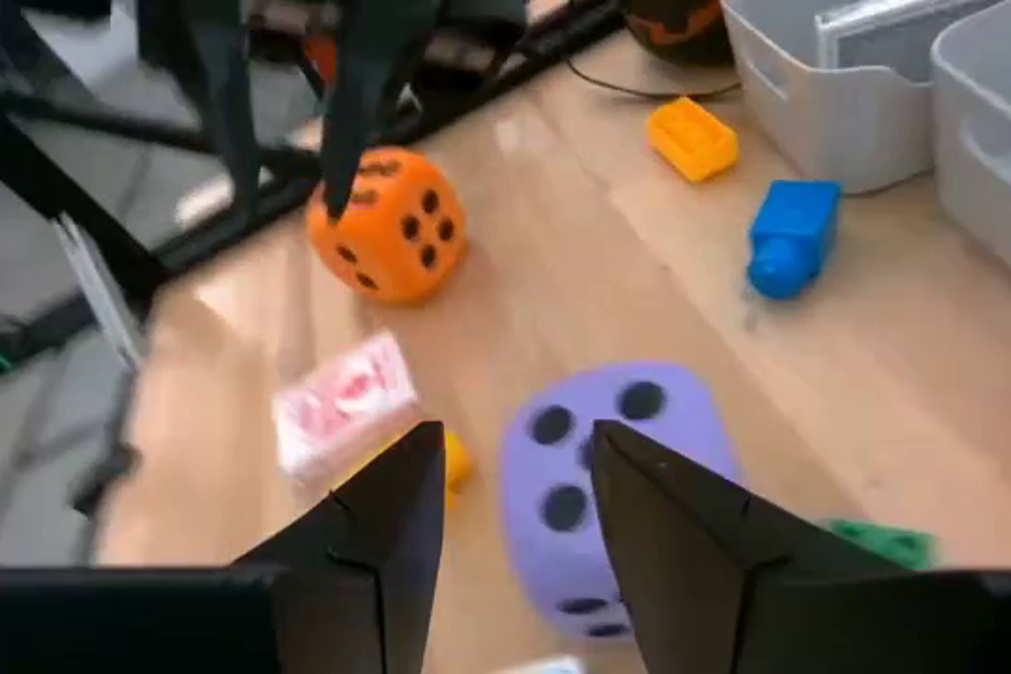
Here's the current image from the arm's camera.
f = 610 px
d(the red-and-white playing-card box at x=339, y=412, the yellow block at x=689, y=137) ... 28 centimetres
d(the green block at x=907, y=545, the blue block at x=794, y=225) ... 15 centimetres
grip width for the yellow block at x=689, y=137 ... 4 centimetres
